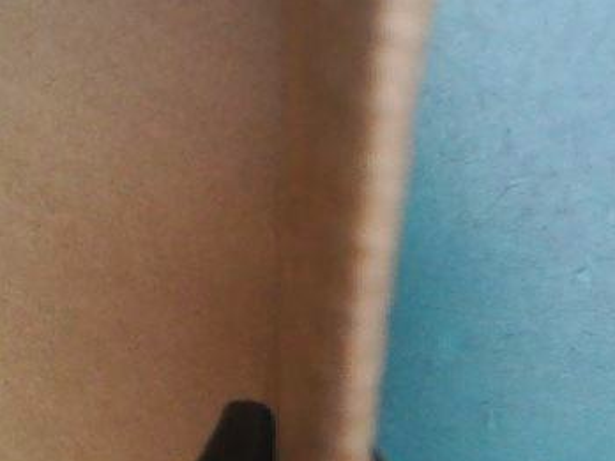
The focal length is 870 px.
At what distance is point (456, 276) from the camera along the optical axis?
0.212 m

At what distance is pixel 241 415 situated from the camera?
11.2cm

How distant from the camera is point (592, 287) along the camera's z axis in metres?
0.211

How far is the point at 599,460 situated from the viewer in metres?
0.218

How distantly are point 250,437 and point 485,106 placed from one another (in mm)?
124

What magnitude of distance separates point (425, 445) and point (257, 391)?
5.3 cm

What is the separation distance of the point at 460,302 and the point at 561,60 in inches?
2.42

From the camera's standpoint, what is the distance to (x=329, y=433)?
10.7 centimetres

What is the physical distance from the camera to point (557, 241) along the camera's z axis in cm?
21.0

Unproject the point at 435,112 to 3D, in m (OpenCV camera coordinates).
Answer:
(0.030, -0.028, 0.205)

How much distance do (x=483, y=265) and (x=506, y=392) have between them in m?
0.033

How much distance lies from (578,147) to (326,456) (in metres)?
0.130

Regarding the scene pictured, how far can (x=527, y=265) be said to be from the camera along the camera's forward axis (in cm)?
21.1

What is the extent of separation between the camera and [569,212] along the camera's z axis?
209mm

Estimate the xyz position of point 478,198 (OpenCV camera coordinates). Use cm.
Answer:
(4.0, -0.8, 20.9)

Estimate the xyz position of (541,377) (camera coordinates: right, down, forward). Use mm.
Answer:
(57, 36, 216)

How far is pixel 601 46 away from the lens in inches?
8.09

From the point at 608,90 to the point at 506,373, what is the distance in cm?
7.1
